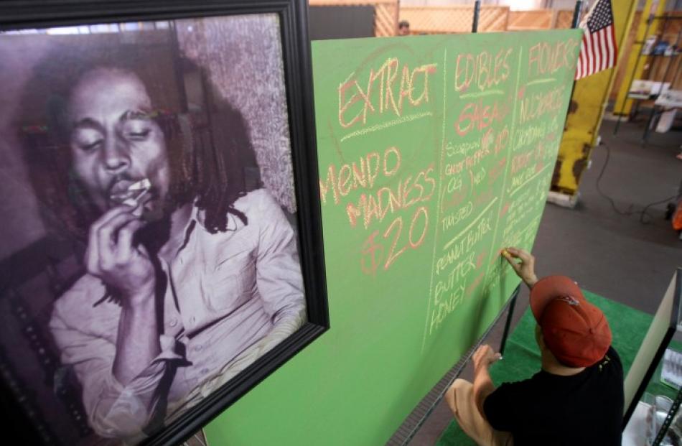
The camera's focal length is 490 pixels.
[request] If I'm looking through this camera, how far away is the red baseball cap (centimetres)?
[reply] 133.6cm
[request] So which is further, the black t-shirt or point <84, 351>?
[reply] the black t-shirt
[request] Out of point <128, 162> and the green chalkboard at <436, 174>, which is closer in?
[reply] point <128, 162>
[request] How far away does point <280, 304> sit from the point where this was shot (centimetres)?
[reply] 85.1cm
[request] At what distance from the camera does point <277, 304> appear (centimetres)?
[reply] 84.6cm
